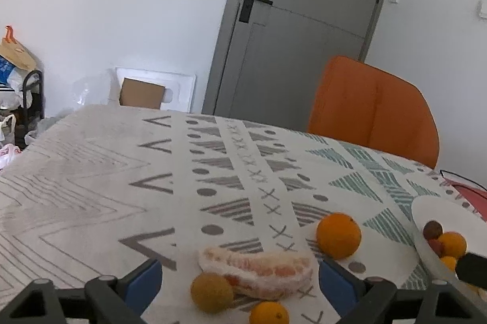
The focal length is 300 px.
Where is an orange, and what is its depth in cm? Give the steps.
Pixel: (339, 235)
Opposite edges: (322, 251), (353, 220)
Apparent size = √((353 − 322)² + (251 − 220)²) = 44 px
Physical size ≈ 3.9 cm
Distance from the camera = focal length × physical size / apparent size = 300 × 3.9 / 44 = 26.6 cm
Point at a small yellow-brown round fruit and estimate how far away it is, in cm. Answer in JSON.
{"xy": [210, 291], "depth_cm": 17.4}
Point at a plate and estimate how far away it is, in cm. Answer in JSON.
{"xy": [484, 240], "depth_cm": 31.0}
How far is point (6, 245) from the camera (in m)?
0.168
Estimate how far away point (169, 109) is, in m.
1.614
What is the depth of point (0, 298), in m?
0.135
